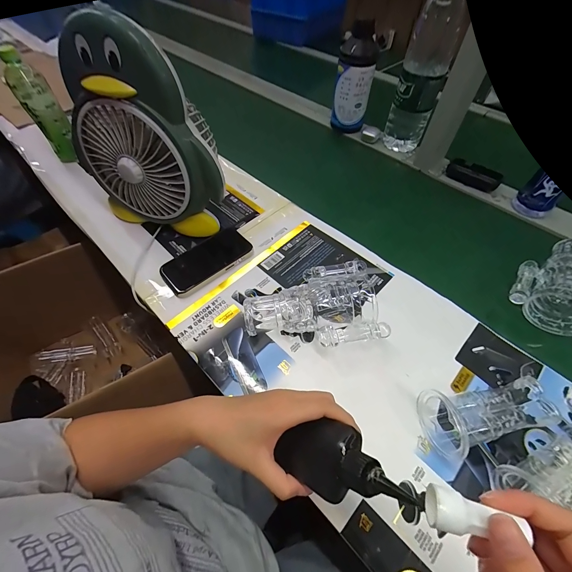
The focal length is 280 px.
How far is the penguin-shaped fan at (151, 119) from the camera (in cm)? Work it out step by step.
Edge pixels: (71, 13), (203, 237)
True span ≈ 40.6 cm
Apparent span = sqrt((203 - 71)^2 + (237 - 13)^2) = 260 px
Depth = focal length * true span / apparent span = 280 * 40.6 / 260 = 43.7 cm
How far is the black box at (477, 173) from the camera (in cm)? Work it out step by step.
Edge pixels: (447, 165), (500, 184)
True span ≈ 12.6 cm
Apparent span = sqrt((500 - 447)^2 + (184 - 165)^2) = 56 px
Depth = focal length * true span / apparent span = 280 * 12.6 / 56 = 63.0 cm
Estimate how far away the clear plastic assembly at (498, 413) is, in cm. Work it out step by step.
Edge pixels: (424, 434), (542, 388)
True span ≈ 14.9 cm
Apparent span = sqrt((542 - 424)^2 + (434 - 388)^2) = 127 px
Depth = focal length * true span / apparent span = 280 * 14.9 / 127 = 32.9 cm
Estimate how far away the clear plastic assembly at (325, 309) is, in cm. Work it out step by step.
Edge pixels: (244, 319), (376, 298)
True span ≈ 19.2 cm
Apparent span = sqrt((376 - 244)^2 + (319 - 298)^2) = 134 px
Depth = focal length * true span / apparent span = 280 * 19.2 / 134 = 40.1 cm
